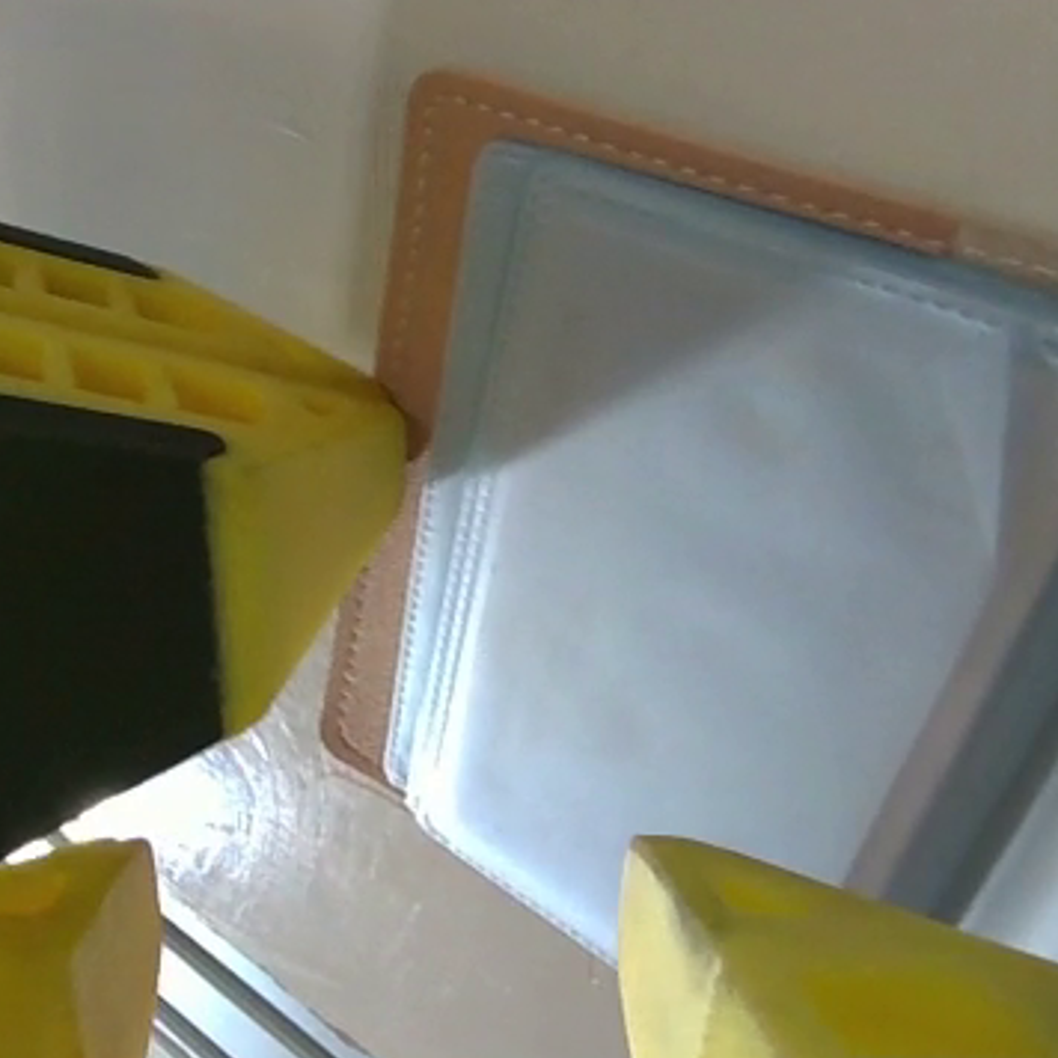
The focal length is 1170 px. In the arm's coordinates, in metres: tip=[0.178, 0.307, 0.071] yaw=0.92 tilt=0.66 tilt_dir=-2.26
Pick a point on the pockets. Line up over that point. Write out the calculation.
Pockets: at (738, 569)
Where the gripper would land: (648, 647)
Gap right in the image ≈ 0.009 m
Gap up in the image ≈ 0.013 m
Image right, in the arm's axes = (cos(yaw), sin(yaw)) = (cos(0.92), sin(0.92)) = (0.606, 0.796)
Image up, in the arm's axes = (-sin(yaw), cos(yaw)) = (-0.796, 0.606)
Move = gap right · image right + gap up · image up = 0.009 · (0.606, 0.796) + 0.013 · (-0.796, 0.606) = (-0.005, 0.015) m
Goal = tip + move = (0.178, 0.307) + (-0.005, 0.015) = (0.173, 0.322) m
Distance to move = √((-0.005)² + 0.015²) = 0.016 m
Already lined up (within 0.02 m)? 0.016 < 0.02, so yes
